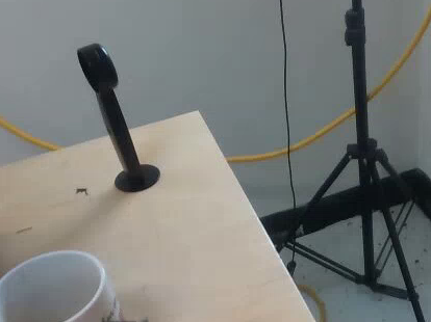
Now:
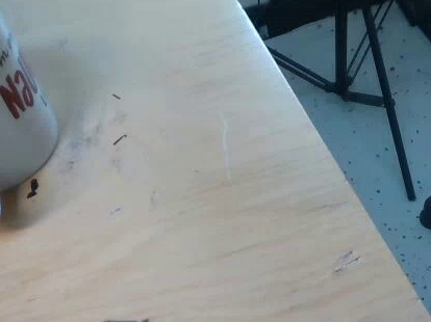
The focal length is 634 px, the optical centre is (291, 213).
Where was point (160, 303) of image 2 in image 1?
out of view
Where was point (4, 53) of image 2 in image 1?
[111, 312]
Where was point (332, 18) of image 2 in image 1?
[360, 217]
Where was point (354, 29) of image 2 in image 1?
[380, 226]
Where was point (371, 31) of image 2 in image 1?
[392, 232]
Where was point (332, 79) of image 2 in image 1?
[361, 272]
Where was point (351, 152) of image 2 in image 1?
out of view
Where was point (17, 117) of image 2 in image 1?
out of view
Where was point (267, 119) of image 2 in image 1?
out of view
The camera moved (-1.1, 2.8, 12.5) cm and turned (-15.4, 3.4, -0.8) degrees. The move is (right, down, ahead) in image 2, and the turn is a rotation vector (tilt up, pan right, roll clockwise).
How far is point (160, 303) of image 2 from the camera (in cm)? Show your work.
Match in image 1: out of view, so can't triangulate
Estimated depth ≈ 31.5 cm
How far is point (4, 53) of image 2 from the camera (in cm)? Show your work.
Match in image 1: (111, 312)
Lens distortion: small
Corrected for the turn = (111, 312) rotated by (15.4, -3.4, 0.8) degrees = (70, 138)
Parallax in y = 138 - 53 = 85 px
Pixels from centre = 138 - 213 = -75 px
Depth = (focal length * move down - pixels from centre * move ahead) / parallax = (634 * 2.8 - (-75) * 12.5) / 85 = (1775.2 - (-937.5)) / 85 = 2712.7 / 85 = 31.9 cm
